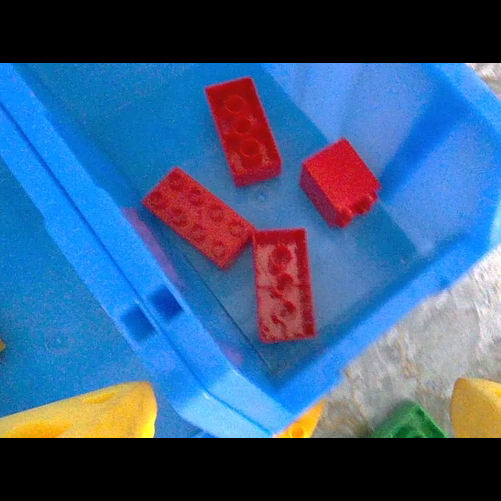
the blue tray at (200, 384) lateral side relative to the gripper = Left
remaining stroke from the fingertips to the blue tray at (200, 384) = 17 millimeters
